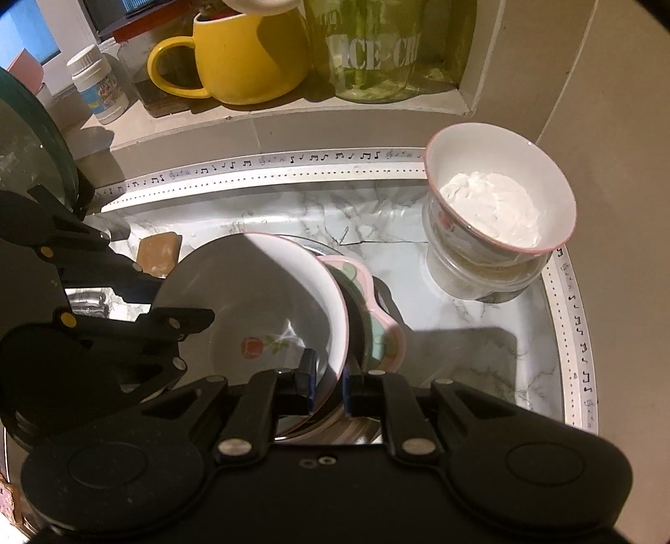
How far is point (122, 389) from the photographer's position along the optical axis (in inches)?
3.41

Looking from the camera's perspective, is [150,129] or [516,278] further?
[150,129]

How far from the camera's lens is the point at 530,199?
0.203 metres

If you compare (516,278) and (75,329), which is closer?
(75,329)

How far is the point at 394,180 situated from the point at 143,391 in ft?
0.828

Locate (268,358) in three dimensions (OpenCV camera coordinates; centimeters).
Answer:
(-3.6, 4.5, 18.4)

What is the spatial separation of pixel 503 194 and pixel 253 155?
216mm

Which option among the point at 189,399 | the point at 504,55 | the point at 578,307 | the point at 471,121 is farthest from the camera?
the point at 471,121

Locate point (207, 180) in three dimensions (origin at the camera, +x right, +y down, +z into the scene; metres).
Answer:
(-0.116, -0.100, 0.272)

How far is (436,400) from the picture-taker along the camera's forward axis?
0.082m

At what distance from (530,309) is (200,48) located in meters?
0.344

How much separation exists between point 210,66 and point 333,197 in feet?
0.556

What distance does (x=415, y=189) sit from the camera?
28.2 cm

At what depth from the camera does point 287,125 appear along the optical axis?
0.228 metres

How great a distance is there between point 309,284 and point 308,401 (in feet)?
0.256

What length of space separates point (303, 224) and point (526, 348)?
250 millimetres

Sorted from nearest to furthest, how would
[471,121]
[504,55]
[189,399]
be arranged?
[189,399], [504,55], [471,121]

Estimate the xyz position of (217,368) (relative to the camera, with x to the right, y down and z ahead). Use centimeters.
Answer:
(-6.8, 5.1, 17.8)

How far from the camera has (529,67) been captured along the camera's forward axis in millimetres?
153

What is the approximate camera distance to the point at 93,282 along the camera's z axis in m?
0.128

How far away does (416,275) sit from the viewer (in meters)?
0.285

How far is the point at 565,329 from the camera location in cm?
19.6

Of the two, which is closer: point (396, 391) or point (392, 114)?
point (396, 391)
